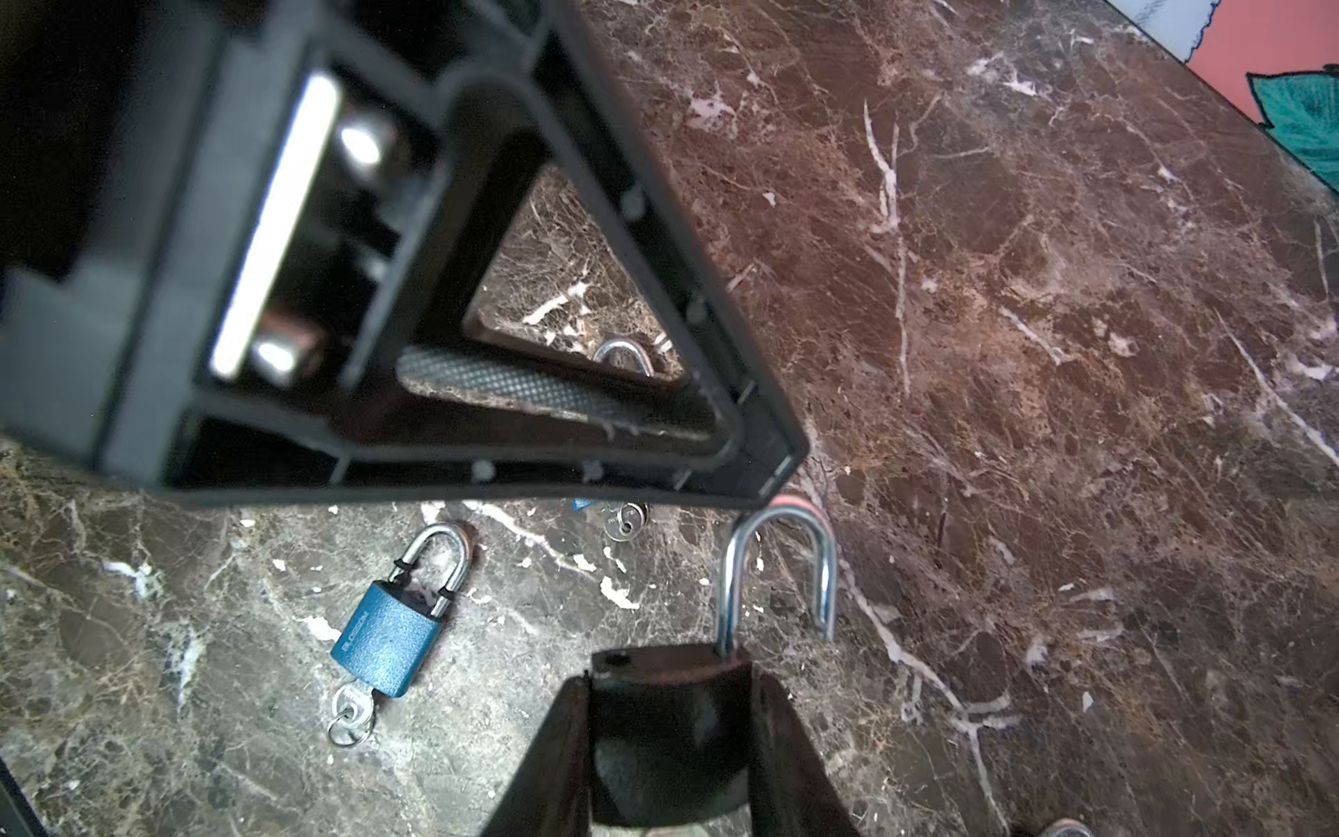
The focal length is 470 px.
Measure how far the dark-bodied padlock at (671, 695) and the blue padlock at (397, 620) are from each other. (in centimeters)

18.1

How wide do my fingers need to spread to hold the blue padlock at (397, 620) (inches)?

1.4

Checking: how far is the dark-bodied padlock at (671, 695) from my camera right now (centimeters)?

8.3

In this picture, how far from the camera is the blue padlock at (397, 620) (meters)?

0.212

